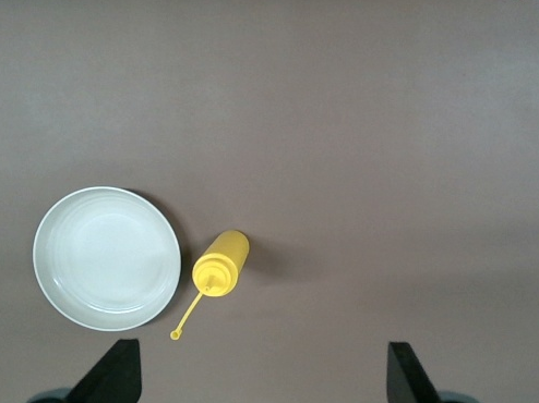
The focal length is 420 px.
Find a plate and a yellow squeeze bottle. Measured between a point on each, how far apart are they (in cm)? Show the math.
Plate: pixel (107, 255), depth ~ 58.0 cm
Yellow squeeze bottle: pixel (218, 267), depth ~ 43.5 cm
Offset across the image ~ 18.0 cm
Depth offset = 58.0 - 43.5 = 14.5 cm
Straight-line distance = sqrt(offset across the image**2 + depth offset**2) = sqrt(18.0**2 + 14.5**2) = 23.1 cm
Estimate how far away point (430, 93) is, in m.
0.555
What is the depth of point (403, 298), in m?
0.588
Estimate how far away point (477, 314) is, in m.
0.590
